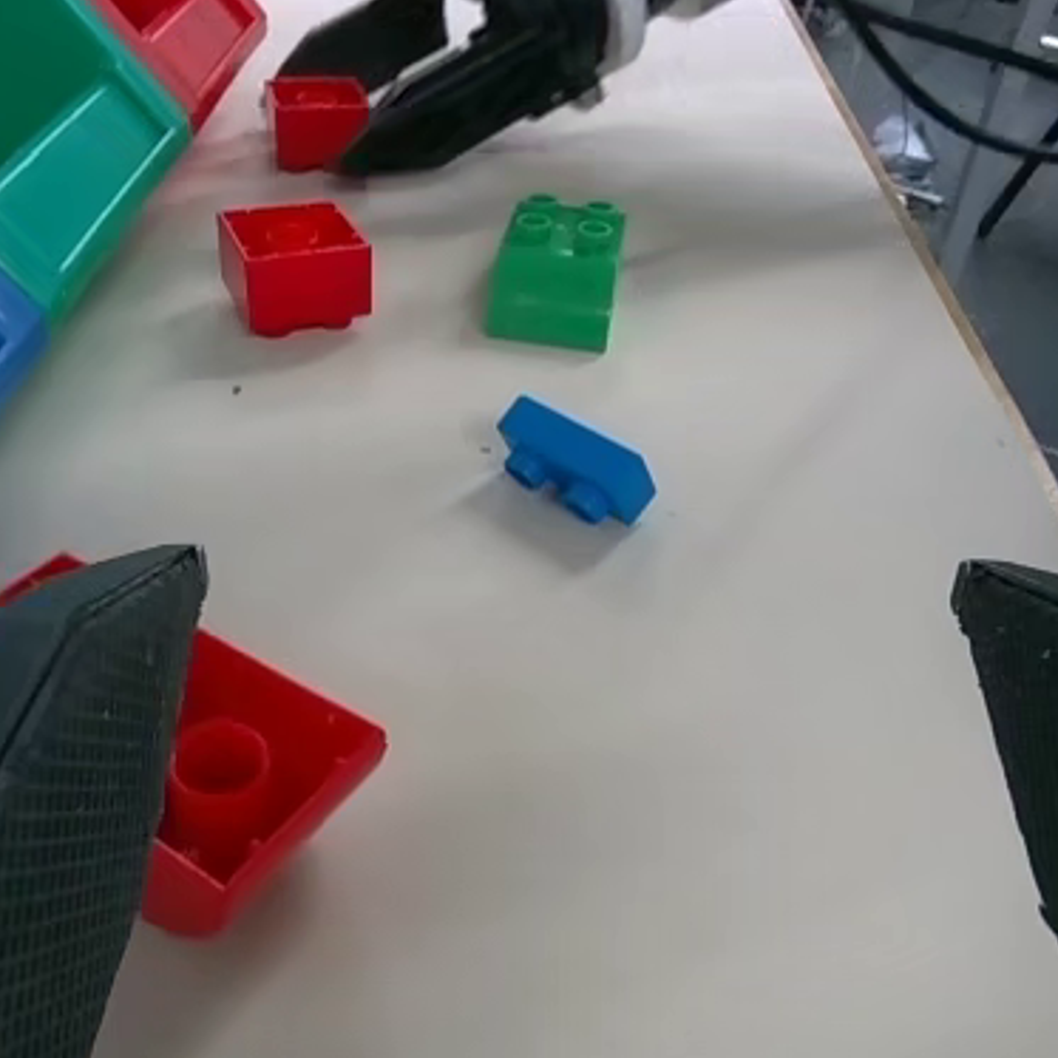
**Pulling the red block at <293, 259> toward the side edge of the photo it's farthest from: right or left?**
Right

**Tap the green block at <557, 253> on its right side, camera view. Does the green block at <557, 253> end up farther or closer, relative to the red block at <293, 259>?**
Closer

